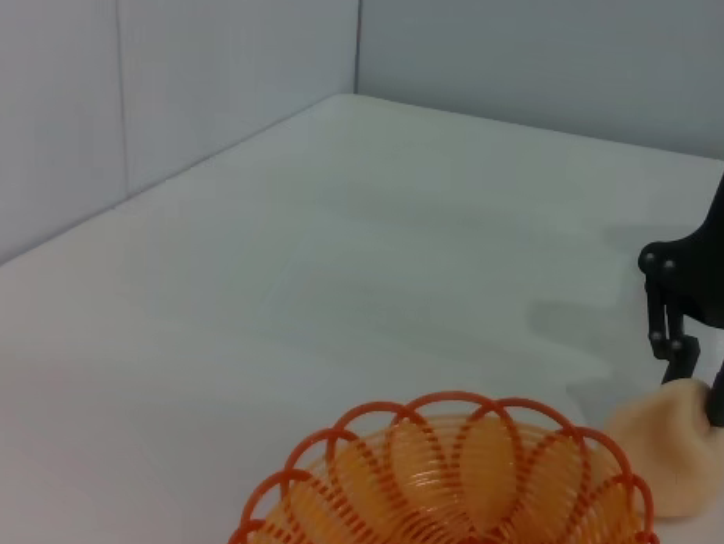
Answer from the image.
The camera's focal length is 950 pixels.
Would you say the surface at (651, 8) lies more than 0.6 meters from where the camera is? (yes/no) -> yes
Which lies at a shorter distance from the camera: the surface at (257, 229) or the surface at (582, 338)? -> the surface at (582, 338)
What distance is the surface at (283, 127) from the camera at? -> 0.858 meters
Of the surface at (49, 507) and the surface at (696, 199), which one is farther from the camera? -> the surface at (696, 199)
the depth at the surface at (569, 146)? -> 0.890 meters
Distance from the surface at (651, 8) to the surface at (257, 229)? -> 0.437 meters
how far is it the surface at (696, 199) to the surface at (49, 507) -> 0.587 meters
